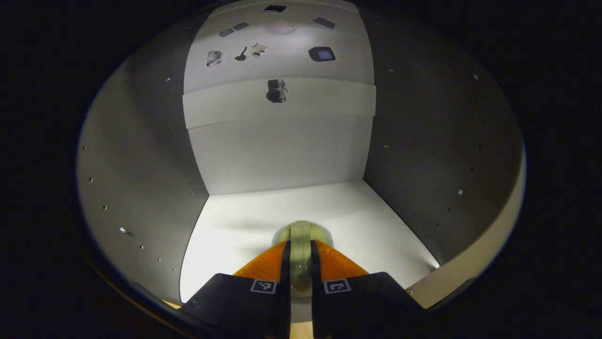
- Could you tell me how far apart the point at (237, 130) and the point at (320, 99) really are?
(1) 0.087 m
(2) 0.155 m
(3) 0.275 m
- 2
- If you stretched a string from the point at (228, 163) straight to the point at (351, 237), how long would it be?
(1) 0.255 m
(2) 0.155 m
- 1
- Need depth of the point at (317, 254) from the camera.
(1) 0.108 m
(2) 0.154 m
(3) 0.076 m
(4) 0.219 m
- 1
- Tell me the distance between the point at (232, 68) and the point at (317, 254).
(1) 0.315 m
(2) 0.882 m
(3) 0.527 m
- 1
